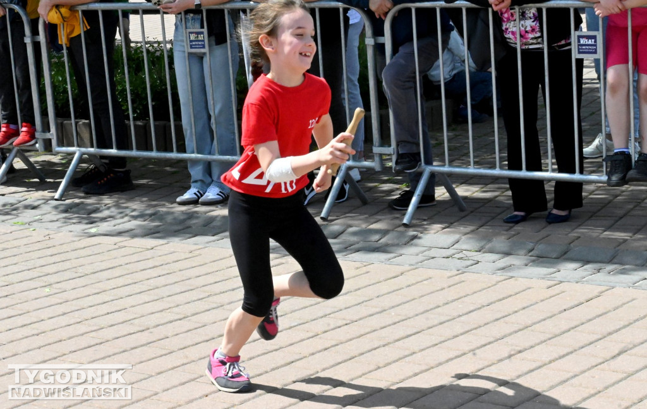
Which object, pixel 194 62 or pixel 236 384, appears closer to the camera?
pixel 236 384

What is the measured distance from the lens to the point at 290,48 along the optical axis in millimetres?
4117

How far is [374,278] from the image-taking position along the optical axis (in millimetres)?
5957

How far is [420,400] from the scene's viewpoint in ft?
13.9

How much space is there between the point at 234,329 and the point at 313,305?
1.19 m

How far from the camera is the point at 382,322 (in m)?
5.23

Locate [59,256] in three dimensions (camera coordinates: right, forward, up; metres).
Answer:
(-1.82, 6.80, -0.36)

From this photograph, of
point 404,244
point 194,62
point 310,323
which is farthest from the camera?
point 194,62

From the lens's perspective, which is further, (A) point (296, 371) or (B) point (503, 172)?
(B) point (503, 172)

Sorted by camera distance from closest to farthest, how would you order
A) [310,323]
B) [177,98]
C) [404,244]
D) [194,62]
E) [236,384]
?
1. [236,384]
2. [310,323]
3. [404,244]
4. [194,62]
5. [177,98]

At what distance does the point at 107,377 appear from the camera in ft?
15.3

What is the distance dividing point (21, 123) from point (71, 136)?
1153 mm

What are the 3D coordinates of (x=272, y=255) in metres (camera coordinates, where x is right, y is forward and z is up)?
(-0.34, 6.55, -0.34)

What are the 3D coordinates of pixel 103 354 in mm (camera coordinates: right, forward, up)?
(-1111, 4977, -755)

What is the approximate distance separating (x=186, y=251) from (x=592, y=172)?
290 centimetres

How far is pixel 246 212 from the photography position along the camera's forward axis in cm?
431

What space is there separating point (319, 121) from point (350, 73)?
12.7 ft

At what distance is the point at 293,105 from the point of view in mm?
4207

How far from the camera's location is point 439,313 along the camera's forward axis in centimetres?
530

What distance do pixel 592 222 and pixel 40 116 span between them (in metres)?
4.95

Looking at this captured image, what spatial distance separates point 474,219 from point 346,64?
175 cm

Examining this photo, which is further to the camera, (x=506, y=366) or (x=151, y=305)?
(x=151, y=305)

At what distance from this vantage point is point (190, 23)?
26.0 feet
